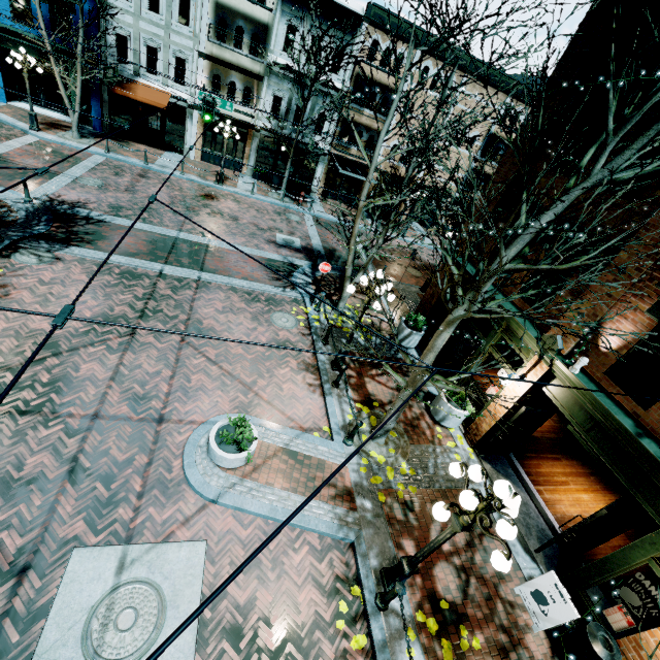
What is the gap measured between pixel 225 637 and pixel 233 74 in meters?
27.3

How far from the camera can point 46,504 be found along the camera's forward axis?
18.8 ft

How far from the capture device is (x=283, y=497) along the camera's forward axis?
7023mm

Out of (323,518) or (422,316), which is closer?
(323,518)

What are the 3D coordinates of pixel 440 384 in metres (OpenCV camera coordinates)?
(2.54, 1.24, 7.55)

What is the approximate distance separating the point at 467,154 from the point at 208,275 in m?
24.5

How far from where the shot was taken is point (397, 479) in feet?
27.3

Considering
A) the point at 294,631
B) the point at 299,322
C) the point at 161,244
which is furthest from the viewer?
the point at 161,244

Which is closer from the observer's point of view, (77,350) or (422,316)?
(77,350)

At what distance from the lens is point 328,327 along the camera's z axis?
448 inches

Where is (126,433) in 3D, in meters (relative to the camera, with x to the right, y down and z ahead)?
(-4.40, 2.24, 7.14)

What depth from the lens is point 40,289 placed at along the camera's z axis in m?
9.55

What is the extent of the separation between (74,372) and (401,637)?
28.8ft

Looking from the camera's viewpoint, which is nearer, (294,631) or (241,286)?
(294,631)

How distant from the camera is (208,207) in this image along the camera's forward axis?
59.5 ft

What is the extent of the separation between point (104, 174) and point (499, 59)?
18175mm

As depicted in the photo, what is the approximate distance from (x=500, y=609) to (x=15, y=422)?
34.4 feet

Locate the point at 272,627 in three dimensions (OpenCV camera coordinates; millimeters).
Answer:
(-946, 4920, 5457)

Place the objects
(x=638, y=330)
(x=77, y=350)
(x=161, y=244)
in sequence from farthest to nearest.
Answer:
(x=161, y=244)
(x=77, y=350)
(x=638, y=330)

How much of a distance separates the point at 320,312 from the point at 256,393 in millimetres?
5000

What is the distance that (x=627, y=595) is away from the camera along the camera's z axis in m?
6.12

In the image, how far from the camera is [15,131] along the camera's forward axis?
695 inches

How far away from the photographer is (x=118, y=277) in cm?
1106
